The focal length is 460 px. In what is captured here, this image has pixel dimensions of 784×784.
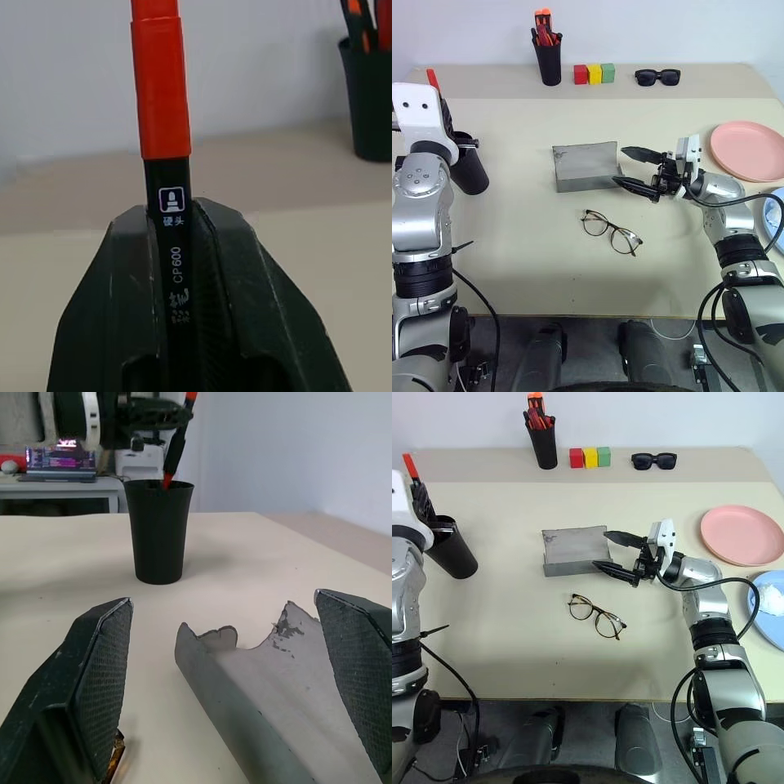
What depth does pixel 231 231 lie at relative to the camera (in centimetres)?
8.1

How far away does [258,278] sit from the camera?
7.1 cm

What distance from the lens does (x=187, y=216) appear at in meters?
0.09

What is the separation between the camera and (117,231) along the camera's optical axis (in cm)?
8.4

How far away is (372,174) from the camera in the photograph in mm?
476

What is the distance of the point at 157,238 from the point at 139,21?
4.4 cm

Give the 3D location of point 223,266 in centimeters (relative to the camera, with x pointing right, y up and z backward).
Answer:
(0.4, -1.1, -7.3)

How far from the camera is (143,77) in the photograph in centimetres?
9.2

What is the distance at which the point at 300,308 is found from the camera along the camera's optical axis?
0.07 metres

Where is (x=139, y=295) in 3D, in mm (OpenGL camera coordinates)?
(-8, -15, -68)

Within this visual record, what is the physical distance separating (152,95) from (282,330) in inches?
2.04

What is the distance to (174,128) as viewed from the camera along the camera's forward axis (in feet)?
0.31

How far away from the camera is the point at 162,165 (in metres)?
0.09

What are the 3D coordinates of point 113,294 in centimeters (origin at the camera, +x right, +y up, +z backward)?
(-1.2, -1.5, -6.8)
